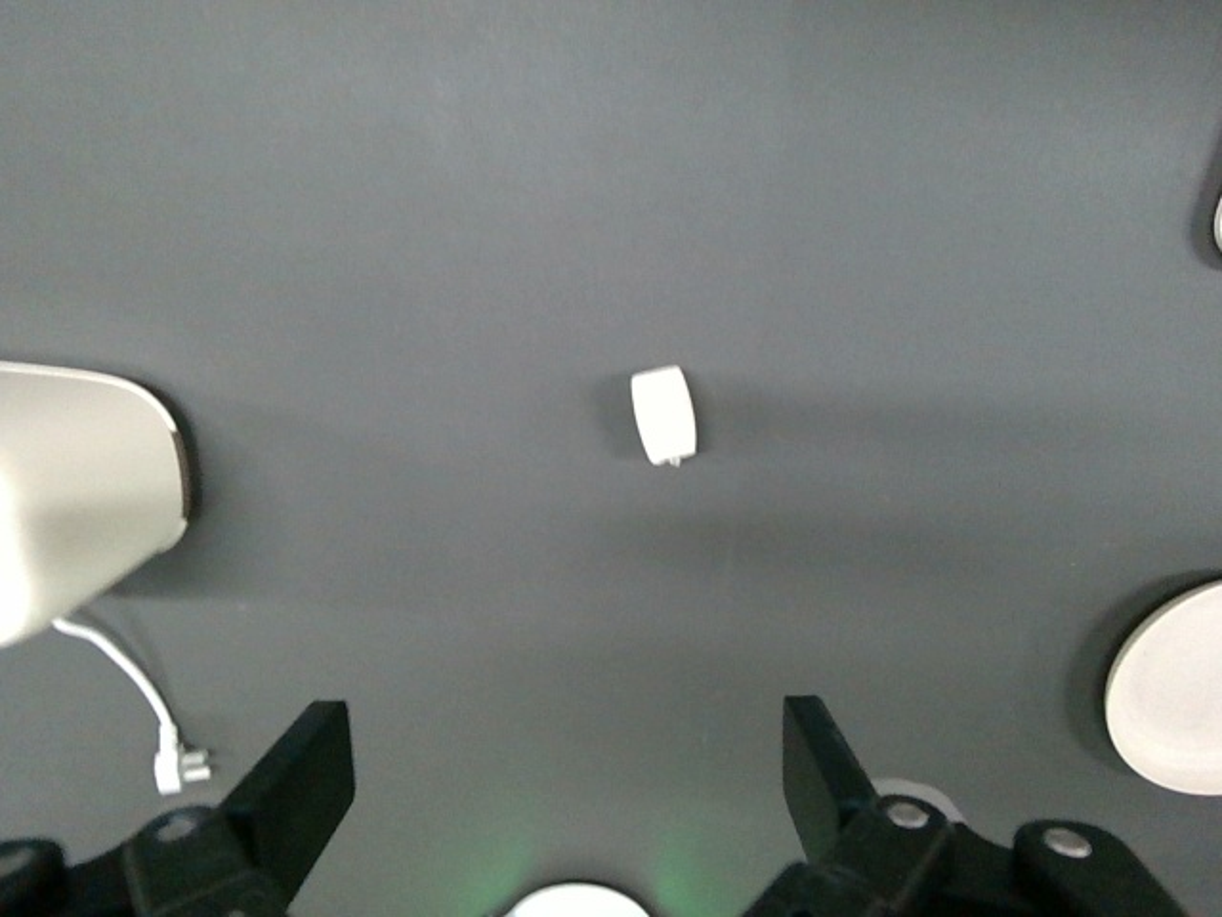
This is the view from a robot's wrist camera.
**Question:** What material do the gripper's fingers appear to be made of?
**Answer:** Black plastic or metal

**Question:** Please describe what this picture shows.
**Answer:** The picture shows a plain grey surface with several white or pale objects spread across it, and two black gripper fingers reaching in from the bottom edge.

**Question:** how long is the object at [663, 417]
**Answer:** Around 6.5 centimetres, longest side.

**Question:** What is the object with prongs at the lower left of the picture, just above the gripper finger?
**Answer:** A white electrical plug on a cord

